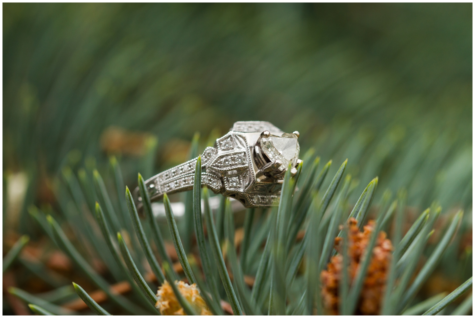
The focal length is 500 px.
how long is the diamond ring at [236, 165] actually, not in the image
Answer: 2.3cm.
